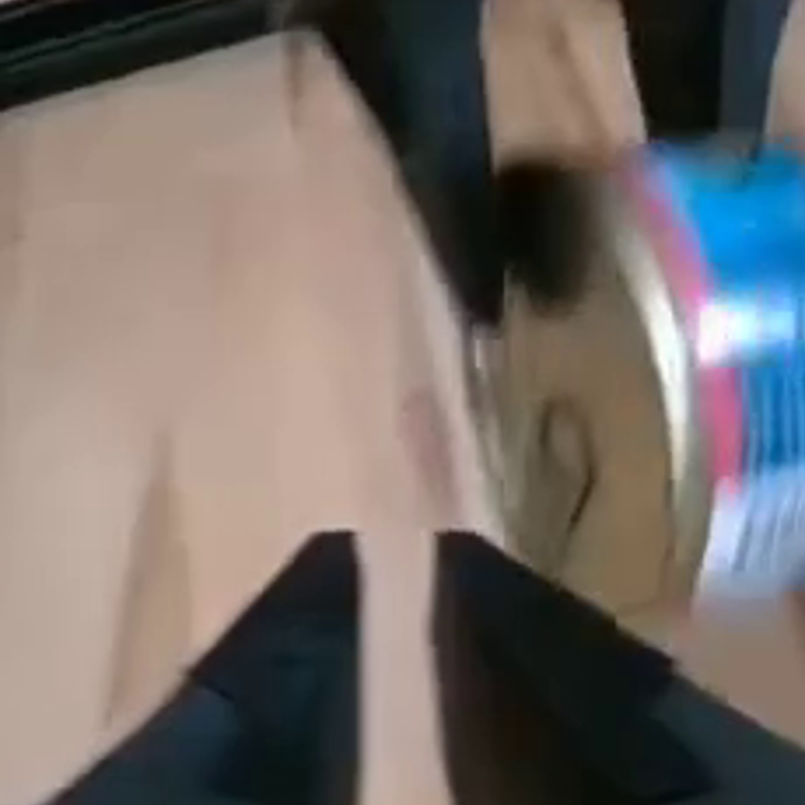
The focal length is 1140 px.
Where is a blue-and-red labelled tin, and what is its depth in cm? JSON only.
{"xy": [694, 365], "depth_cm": 15.7}
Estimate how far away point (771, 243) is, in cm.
16.2
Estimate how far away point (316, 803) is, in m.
0.060
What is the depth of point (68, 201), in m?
0.533
